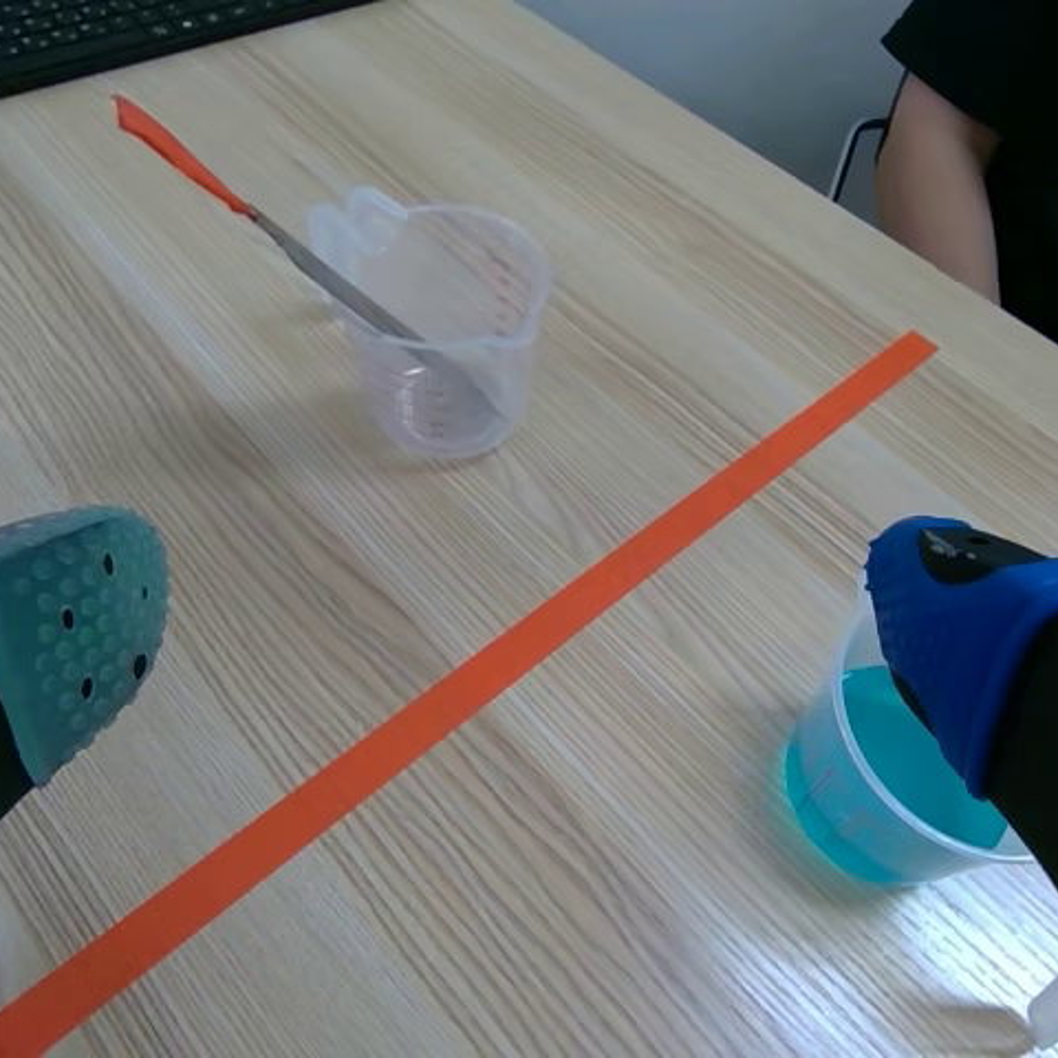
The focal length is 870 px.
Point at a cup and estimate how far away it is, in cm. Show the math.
Pixel: (459, 274)
Opposite edges: (392, 437), (438, 206)
Apparent size = √((438 − 392)² + (437 − 206)²) = 236 px
Physical size ≈ 10.6 cm
Depth = focal length × physical size / apparent size = 870 × 10.6 / 236 = 39.1 cm
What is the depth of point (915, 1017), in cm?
29.7
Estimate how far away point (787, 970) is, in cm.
30.1
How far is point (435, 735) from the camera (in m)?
0.34
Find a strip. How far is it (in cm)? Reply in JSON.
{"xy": [47, 1012], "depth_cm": 27.2}
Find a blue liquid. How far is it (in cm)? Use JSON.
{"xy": [900, 748], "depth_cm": 33.5}
